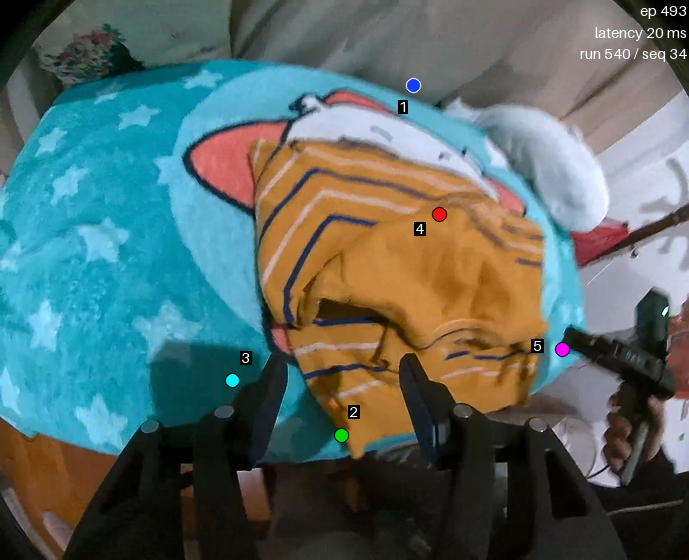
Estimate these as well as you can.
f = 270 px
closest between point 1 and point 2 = point 2
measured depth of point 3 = 184 millimetres
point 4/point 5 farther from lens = point 5
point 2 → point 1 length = 549 millimetres
